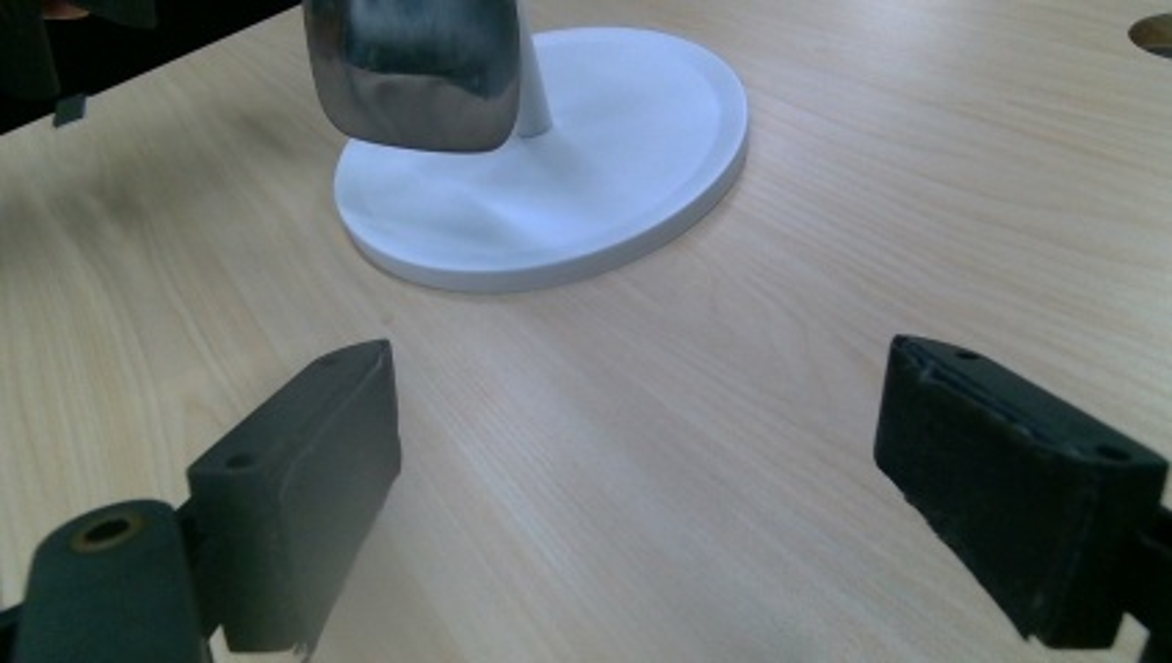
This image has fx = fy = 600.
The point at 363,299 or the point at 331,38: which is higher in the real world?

point at 331,38

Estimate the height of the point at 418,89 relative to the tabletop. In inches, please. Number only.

2.9

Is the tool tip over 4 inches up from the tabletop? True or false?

false

